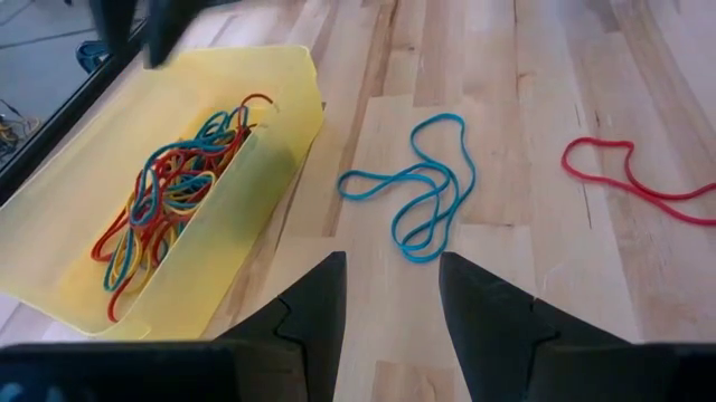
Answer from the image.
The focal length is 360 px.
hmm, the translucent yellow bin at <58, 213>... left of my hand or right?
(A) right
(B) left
B
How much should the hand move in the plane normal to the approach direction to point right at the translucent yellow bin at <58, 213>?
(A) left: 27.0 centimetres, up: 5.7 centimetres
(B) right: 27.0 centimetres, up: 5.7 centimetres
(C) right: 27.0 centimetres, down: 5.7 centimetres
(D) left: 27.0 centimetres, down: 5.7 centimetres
D
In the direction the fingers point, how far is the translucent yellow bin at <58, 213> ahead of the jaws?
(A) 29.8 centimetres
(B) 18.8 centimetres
B
